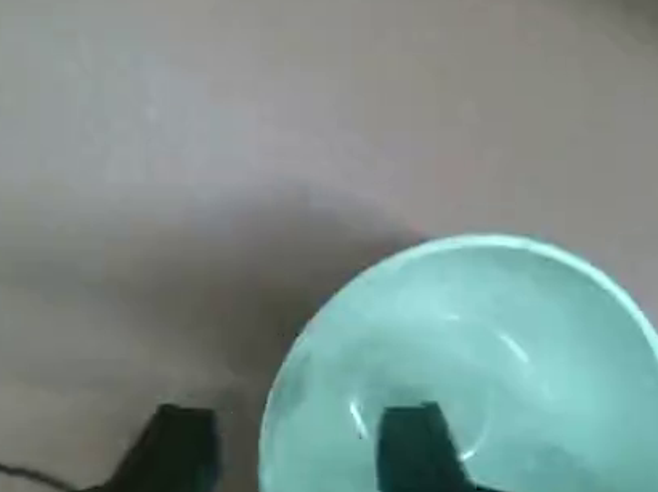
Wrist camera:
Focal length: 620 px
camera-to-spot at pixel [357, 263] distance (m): 0.218
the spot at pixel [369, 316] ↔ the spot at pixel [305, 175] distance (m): 0.054
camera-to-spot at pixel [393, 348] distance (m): 0.206
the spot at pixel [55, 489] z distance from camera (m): 0.210
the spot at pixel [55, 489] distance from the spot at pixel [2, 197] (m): 0.099
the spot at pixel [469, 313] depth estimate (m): 0.202
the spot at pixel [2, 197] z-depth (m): 0.204
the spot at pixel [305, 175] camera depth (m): 0.215
